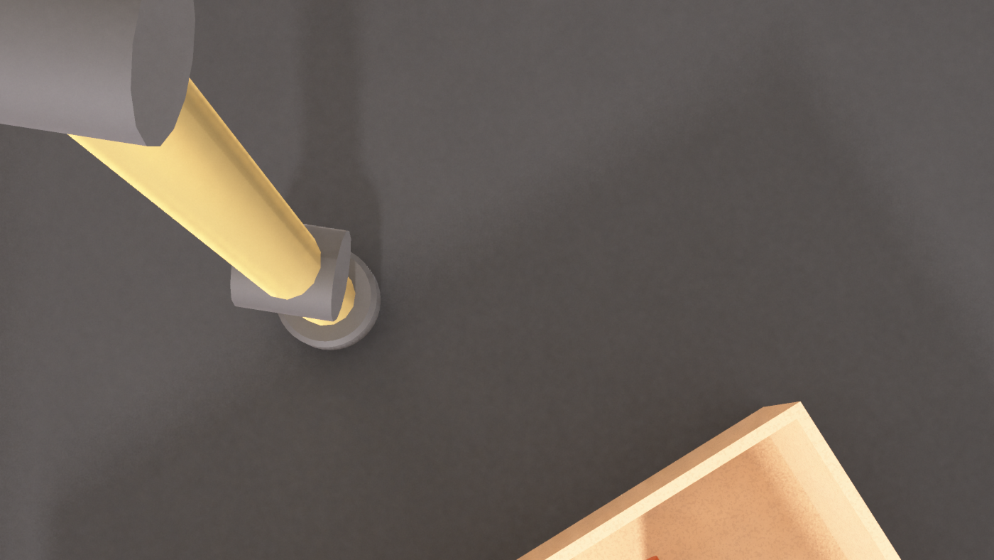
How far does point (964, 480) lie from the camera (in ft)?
3.050

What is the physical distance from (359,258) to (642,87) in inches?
10.15

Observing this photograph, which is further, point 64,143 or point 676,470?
point 64,143

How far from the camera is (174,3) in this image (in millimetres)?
371

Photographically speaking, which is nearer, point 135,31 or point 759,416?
point 135,31

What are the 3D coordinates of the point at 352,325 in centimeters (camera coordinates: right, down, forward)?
(-10.6, 3.3, 91.4)

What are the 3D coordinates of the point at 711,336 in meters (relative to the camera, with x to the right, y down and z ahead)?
(0.163, 0.043, 0.945)

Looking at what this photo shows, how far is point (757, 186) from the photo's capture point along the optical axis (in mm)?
960

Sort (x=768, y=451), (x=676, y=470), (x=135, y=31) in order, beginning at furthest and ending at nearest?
1. (x=768, y=451)
2. (x=676, y=470)
3. (x=135, y=31)

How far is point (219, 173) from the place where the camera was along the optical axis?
0.491 m

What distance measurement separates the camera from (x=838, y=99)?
0.969 meters

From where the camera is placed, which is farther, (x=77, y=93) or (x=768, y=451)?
(x=768, y=451)

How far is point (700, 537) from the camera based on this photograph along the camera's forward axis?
0.923 m

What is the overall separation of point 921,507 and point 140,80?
0.745 meters

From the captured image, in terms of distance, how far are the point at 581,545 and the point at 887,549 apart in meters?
0.197

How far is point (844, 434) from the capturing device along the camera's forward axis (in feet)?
3.067

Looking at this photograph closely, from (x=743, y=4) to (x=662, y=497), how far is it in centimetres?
40.3

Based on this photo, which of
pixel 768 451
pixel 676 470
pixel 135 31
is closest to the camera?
pixel 135 31

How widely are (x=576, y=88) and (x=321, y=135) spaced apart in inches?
7.93

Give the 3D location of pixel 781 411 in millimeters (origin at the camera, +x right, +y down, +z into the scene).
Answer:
(189, 87, 831)

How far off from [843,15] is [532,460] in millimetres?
422

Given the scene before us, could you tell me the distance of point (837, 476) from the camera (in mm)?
813

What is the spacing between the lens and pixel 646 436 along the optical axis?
93.6 cm
